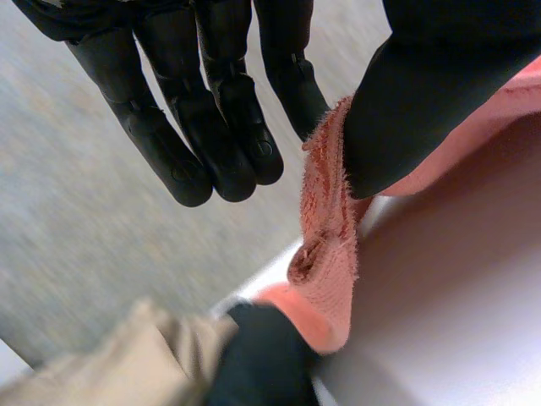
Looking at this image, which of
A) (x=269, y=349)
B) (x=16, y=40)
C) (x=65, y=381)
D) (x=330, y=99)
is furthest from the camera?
(x=330, y=99)

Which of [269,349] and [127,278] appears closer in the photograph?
[269,349]

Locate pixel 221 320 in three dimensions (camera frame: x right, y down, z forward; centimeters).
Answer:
(-4.6, 10.6, 30.6)

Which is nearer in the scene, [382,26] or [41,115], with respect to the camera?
[41,115]

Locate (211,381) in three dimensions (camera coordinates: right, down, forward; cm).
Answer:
(-4.6, 13.5, 25.3)

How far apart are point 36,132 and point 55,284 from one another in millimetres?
239

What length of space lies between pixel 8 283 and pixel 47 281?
0.052 m

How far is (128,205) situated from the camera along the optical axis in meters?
0.544

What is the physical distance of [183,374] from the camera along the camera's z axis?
21.9cm

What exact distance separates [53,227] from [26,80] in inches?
8.85

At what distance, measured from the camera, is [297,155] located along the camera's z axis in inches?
24.16

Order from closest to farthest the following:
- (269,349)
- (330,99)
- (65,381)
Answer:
(269,349)
(65,381)
(330,99)

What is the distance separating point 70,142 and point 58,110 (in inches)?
2.00

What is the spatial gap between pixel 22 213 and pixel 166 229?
8.45 inches

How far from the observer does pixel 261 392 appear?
23.1 cm

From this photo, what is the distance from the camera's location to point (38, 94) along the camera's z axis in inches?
19.60

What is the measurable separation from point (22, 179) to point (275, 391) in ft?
1.627

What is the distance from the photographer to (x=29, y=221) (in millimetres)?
507

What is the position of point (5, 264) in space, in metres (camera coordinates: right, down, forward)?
(-0.407, 0.090, 0.503)

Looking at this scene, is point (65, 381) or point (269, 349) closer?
point (269, 349)

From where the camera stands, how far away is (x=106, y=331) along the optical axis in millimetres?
550

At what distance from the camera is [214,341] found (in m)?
0.280

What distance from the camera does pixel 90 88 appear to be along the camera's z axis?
515 mm
